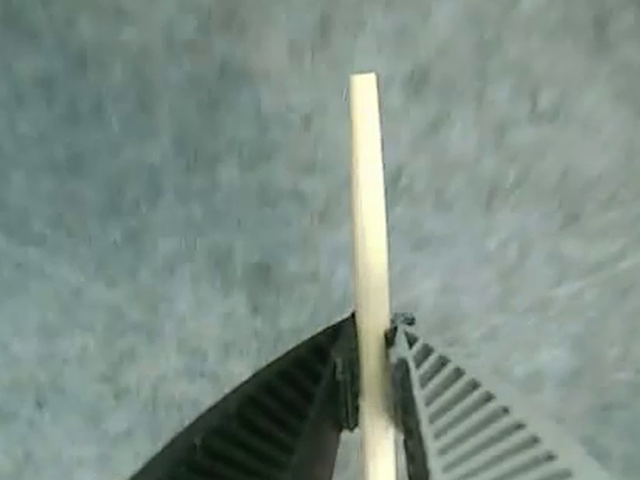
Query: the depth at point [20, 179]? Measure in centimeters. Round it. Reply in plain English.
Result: Looking through the camera, point [20, 179] is about 16 centimetres away.
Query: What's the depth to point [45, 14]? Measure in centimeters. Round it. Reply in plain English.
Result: The distance from the camera to point [45, 14] is 16 centimetres.
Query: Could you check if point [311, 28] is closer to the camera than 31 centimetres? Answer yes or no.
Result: Yes
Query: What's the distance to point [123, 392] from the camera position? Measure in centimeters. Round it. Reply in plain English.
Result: From the lens, point [123, 392] is about 17 centimetres away.
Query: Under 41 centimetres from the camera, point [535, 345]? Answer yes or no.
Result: Yes
